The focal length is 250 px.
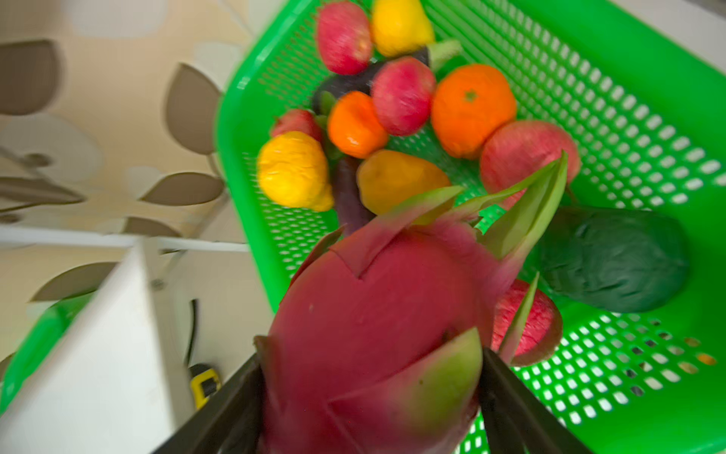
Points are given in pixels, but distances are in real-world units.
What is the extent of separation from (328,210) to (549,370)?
23.4 cm

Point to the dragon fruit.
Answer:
(373, 307)

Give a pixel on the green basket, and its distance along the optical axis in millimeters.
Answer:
[589, 98], 151 millimeters

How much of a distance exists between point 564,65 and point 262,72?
0.860 feet

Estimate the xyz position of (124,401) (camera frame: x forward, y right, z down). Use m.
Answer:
(0.158, -0.154, 0.105)

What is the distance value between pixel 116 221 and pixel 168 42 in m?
0.26

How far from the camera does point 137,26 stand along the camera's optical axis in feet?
0.77

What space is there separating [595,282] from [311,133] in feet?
0.84

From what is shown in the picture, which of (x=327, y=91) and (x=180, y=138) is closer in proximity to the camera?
(x=327, y=91)

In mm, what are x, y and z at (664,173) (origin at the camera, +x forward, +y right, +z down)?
(136, 157, -23)

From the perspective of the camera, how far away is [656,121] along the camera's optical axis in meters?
0.13

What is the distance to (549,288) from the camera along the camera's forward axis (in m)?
0.17

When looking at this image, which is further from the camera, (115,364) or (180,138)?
(180,138)

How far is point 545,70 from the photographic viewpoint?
6.62 inches

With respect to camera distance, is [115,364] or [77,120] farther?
[77,120]

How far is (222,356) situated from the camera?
357 millimetres

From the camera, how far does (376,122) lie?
244mm

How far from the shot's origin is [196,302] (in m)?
0.40

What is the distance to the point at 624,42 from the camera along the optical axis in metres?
0.13
